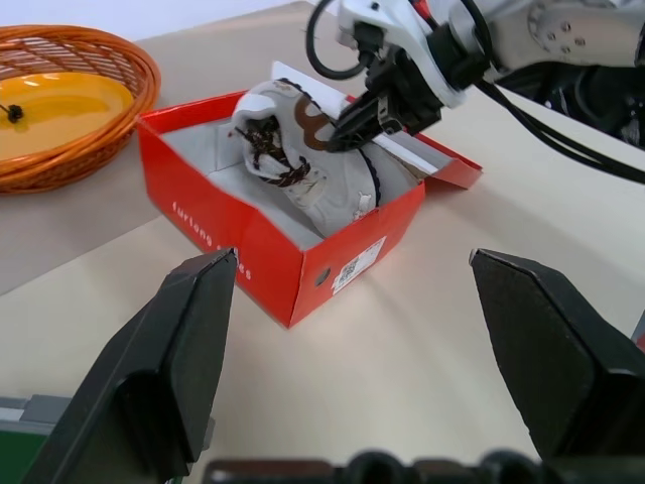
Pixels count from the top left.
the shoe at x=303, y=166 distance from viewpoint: 333 mm
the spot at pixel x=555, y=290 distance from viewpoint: 72 mm
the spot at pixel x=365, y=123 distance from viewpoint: 294 mm
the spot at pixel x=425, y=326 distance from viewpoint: 312 mm
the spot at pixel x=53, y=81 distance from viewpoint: 447 mm
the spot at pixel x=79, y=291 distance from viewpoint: 305 mm
